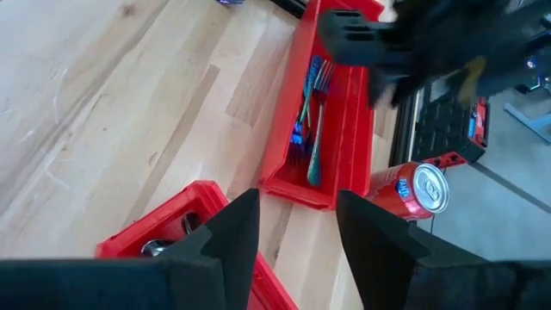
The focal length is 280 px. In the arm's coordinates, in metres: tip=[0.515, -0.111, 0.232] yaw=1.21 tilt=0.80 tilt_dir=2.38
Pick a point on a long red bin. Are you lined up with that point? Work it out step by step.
Long red bin: pixel (347, 136)
Where the gripper would land if lowered vertically: (205, 237)
Gap right in the image ≈ 0.160 m
Gap up in the image ≈ 0.126 m
Image right, in the arm's axes = (cos(yaw), sin(yaw)) = (cos(1.21), sin(1.21)) = (0.353, 0.936)
Image up, in the arm's axes = (-sin(yaw), cos(yaw)) = (-0.936, 0.353)
Move = gap right · image right + gap up · image up = 0.160 · (0.353, 0.936) + 0.126 · (-0.936, 0.353) = (-0.061, 0.194) m
Goal = tip + move = (0.515, -0.111) + (-0.061, 0.194) = (0.454, 0.083) m
Length of the move = √((-0.061)² + 0.194²) = 0.203 m
Lined up (within 0.02 m)? 0.203 ≥ 0.02, so no
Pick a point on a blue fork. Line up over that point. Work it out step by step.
Blue fork: pixel (322, 83)
Where the gripper would land if lowered vertically: (205, 237)
Gap right in the image ≈ 0.158 m
Gap up in the image ≈ 0.238 m
Image right, in the arm's axes = (cos(yaw), sin(yaw)) = (cos(1.21), sin(1.21)) = (0.353, 0.936)
Image up, in the arm's axes = (-sin(yaw), cos(yaw)) = (-0.936, 0.353)
Move = gap right · image right + gap up · image up = 0.158 · (0.353, 0.936) + 0.238 · (-0.936, 0.353) = (-0.167, 0.232) m
Goal = tip + move = (0.515, -0.111) + (-0.167, 0.232) = (0.348, 0.121) m
Length of the move = √((-0.167)² + 0.232²) = 0.286 m
Lined up before moving (within 0.02 m)? 0.286 ≥ 0.02, so no
